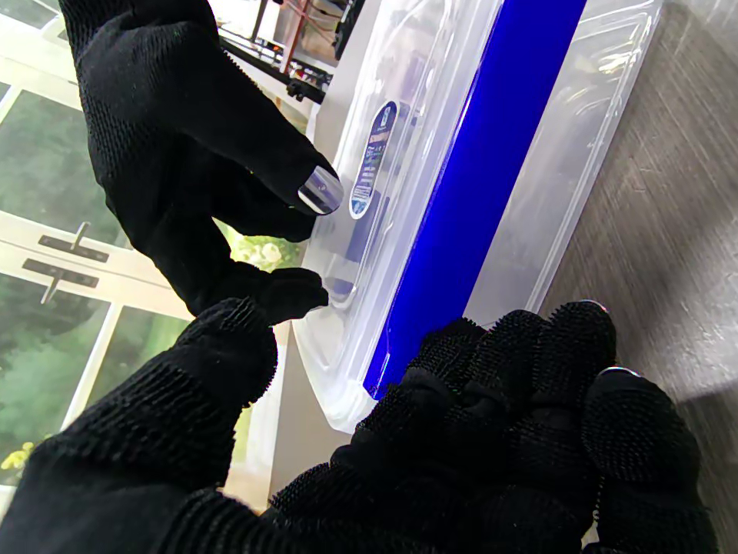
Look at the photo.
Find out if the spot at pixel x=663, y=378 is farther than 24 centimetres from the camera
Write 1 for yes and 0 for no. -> 0
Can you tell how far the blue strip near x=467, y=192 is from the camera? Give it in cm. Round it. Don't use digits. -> Twelve centimetres.
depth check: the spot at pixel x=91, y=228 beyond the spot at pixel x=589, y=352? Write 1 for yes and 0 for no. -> 1
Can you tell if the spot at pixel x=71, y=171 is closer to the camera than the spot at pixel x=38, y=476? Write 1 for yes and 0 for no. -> 0
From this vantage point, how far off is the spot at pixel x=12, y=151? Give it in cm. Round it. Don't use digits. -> Fifty-three centimetres.
